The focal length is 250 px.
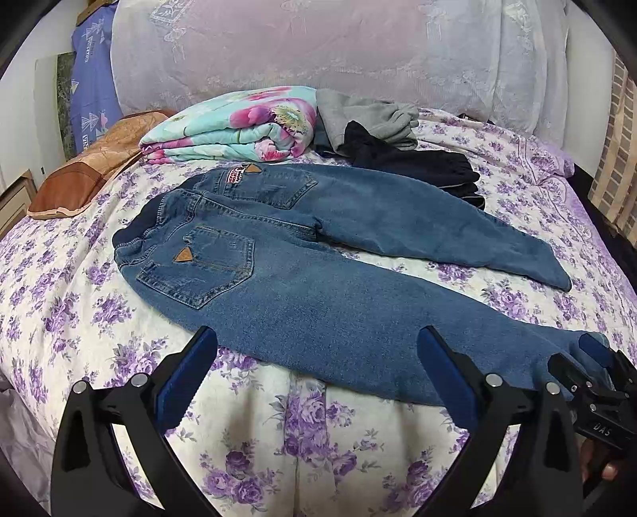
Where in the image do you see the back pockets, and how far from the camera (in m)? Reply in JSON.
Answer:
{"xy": [199, 270], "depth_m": 0.224}

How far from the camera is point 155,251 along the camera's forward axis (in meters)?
0.248

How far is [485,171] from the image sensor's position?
1.790 ft

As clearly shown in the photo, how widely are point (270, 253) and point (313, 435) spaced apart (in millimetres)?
169

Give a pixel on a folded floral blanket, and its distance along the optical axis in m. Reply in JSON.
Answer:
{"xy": [239, 131], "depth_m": 0.448}

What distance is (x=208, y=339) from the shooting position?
0.098 metres

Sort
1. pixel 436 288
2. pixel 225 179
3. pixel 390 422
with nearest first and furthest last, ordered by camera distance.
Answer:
pixel 390 422
pixel 436 288
pixel 225 179

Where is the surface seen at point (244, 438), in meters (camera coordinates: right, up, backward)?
(-0.049, -0.119, -0.129)

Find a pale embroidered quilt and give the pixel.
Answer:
[319,47]

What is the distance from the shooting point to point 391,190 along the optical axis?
13.46 inches

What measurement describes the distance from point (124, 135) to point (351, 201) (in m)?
0.726

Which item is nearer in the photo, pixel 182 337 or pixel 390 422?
pixel 390 422

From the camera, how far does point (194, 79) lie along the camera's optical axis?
637 mm

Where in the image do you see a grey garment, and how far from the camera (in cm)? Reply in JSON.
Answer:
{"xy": [366, 115], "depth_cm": 50.9}

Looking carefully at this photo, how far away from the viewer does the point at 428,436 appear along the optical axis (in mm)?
136

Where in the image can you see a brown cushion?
(96, 167)

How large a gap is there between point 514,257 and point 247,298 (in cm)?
36.3

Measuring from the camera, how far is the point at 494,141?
1.957 feet

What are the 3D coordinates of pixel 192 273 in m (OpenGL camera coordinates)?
(-0.123, -0.012, -0.221)

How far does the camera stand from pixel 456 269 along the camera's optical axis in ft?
0.907

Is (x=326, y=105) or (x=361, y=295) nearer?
(x=361, y=295)

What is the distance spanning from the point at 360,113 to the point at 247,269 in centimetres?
50.2
